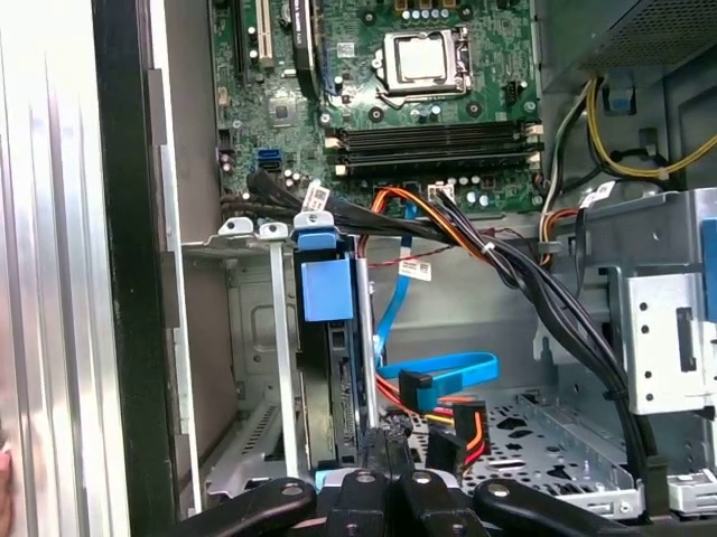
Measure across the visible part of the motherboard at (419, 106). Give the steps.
Physical size ~ 24.2 cm
Endpoints: (216, 106), (537, 106)
Size in the image = 537 - 216 = 321 px
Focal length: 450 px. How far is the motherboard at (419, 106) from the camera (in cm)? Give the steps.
Distance = focal length * physical size / size in the image = 450 * 24.2 / 321 = 33.9 cm
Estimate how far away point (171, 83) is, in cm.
25.1
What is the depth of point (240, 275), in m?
0.348
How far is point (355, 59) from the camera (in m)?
0.335
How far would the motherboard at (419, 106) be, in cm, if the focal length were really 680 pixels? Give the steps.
Distance = focal length * physical size / size in the image = 680 * 24.2 / 321 = 51.3 cm
